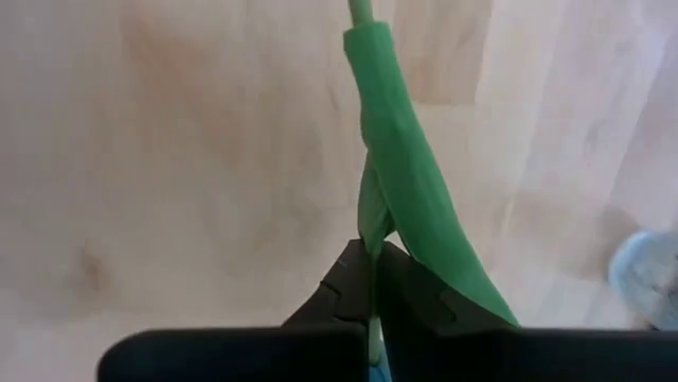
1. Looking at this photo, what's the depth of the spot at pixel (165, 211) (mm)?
130 millimeters
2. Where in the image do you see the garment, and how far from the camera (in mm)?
I don't see any garment in this image.
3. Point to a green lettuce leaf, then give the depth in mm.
This image doesn't seem to have a green lettuce leaf in it.
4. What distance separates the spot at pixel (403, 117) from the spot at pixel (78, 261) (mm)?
128 millimeters
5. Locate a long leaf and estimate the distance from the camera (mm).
(418, 202), 87 millimeters
